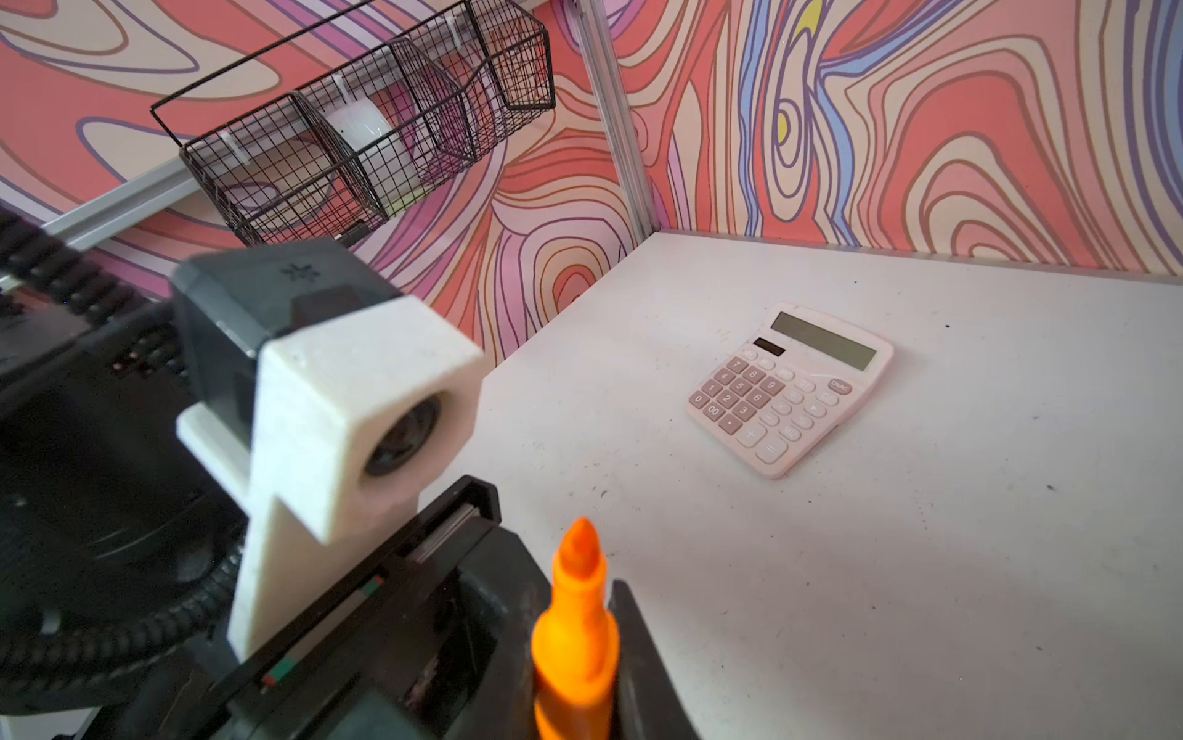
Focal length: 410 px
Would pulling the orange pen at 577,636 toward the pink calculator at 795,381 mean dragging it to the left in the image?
no

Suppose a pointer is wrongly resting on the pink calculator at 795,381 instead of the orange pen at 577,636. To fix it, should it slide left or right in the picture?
left

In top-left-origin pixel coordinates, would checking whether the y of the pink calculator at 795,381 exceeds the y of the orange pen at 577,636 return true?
no

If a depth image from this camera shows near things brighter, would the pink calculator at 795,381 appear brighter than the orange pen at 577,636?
no

